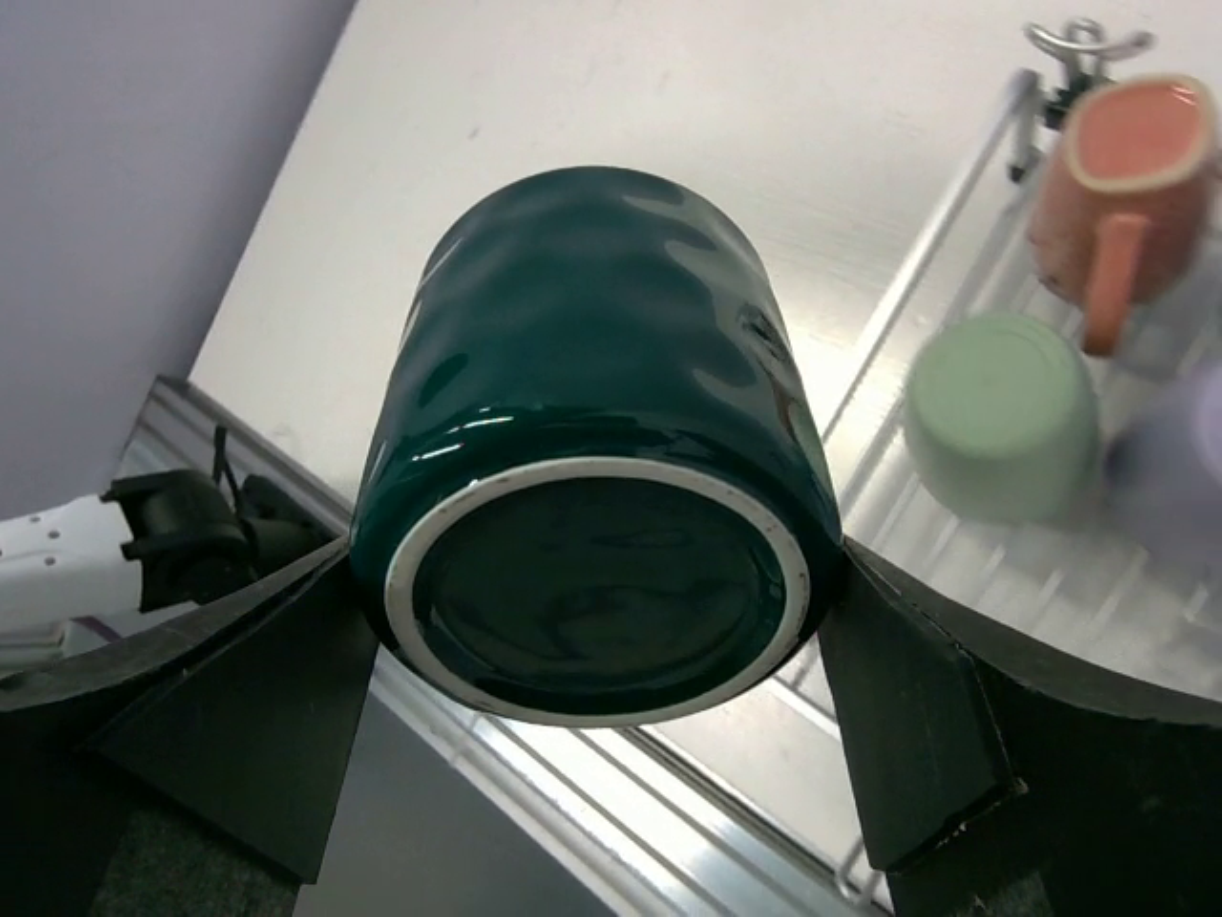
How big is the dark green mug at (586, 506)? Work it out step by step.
True span ≈ 10.8 cm
Endpoints: (491, 195), (652, 719)
Span in pixels = √((652 - 491)² + (719 - 195)²) = 548 px
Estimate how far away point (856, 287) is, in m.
0.44
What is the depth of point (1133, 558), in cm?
35.1
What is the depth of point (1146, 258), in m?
0.28
